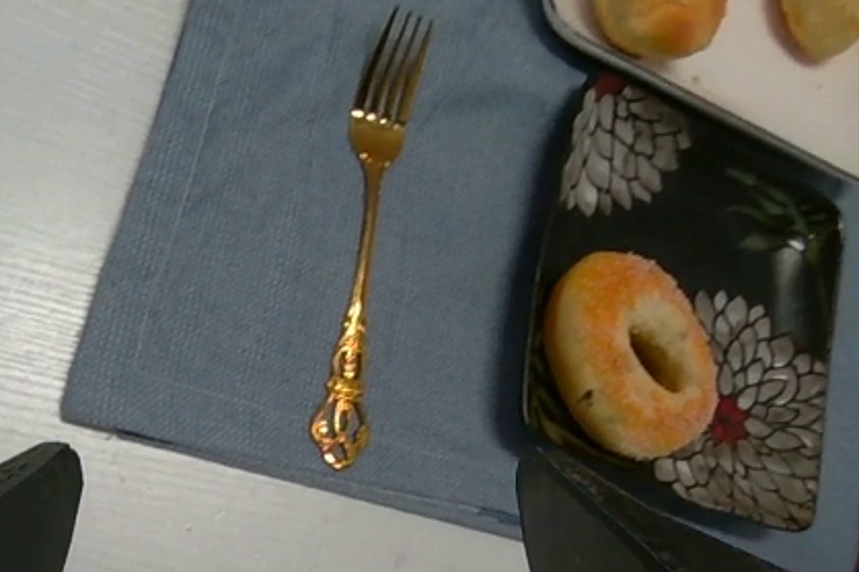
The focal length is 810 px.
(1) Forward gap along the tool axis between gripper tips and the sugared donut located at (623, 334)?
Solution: about 15.5 cm
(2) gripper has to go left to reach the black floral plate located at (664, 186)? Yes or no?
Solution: no
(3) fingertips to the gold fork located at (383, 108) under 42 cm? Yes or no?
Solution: yes
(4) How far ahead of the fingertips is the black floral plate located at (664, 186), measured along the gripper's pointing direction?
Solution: about 26.3 cm
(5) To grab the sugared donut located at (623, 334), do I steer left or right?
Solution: right
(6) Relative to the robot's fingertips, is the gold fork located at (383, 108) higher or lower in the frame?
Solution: higher
